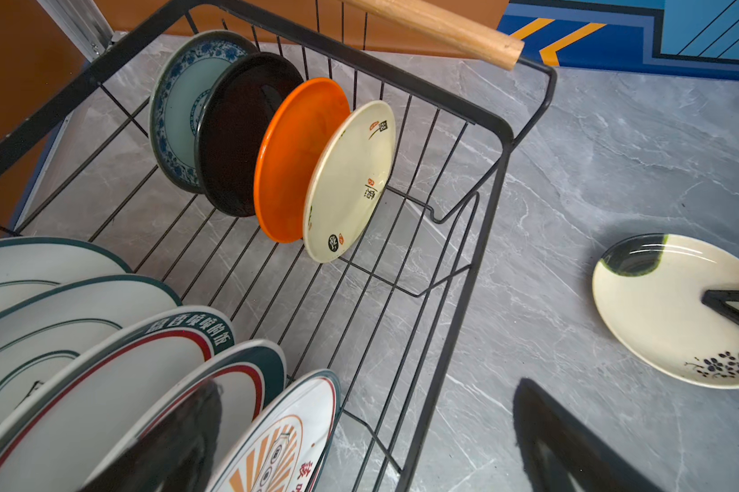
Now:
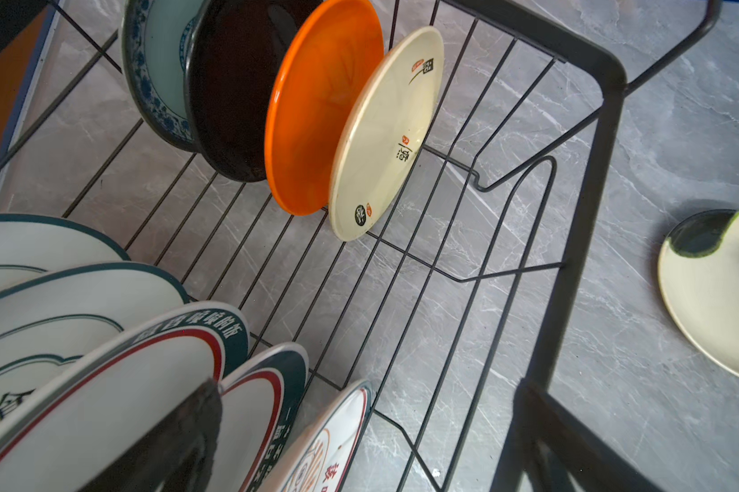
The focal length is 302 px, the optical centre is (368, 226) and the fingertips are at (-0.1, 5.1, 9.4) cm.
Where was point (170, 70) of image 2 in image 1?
[182, 131]
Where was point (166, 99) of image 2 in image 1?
[177, 152]
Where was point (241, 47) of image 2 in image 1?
[239, 115]
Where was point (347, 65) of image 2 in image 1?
[320, 126]
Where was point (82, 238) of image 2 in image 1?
[94, 256]
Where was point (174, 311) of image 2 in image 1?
[167, 312]
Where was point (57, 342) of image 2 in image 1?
[68, 341]
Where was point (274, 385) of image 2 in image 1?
[255, 381]
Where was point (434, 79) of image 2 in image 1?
[390, 135]
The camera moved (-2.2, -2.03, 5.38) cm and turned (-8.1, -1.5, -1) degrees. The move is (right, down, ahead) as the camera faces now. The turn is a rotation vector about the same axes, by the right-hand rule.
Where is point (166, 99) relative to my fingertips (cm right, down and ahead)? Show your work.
In image 1: (177, 152)
Lens distortion: small
Corrected for the turn = (177, 152) rotated by (8.1, 1.5, 1) degrees = (181, 103)
Disparity in x = 181 − 166 = 15 px
Pixels from centre = 181 − 368 = -187 px
Depth = (focal length × move right − pixels from centre × move ahead) / disparity = (302 × (-2.2) − (-187) × 5.38) / 15 = (-664.4 − (-1006.06)) / 15 = 341.66 / 15 = 22.8 cm
Right of the camera ≈ -15.2 cm
Down from the camera ≈ -9.0 cm
Offset = (right, down, depth) − fingertips = (-15.2, -9.0, 22.8) − (-0.1, 5.1, 9.4) = (-15.1, -14.1, 13.4) cm
Would closing now pinch that exact spot? no
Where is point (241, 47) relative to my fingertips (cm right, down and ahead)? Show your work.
In image 1: (239, 115)
Lens distortion: small, but non-square pixels can throw off triangulation
Depth by eye ≈ 20.4 cm
Right of the camera ≈ -8.5 cm
Down from the camera ≈ -11.3 cm
Offset = (right, down, depth) − fingertips = (-8.5, -11.3, 20.4) − (-0.1, 5.1, 9.4) = (-8.4, -16.4, 11.0) cm
Would closing now pinch that exact spot? no
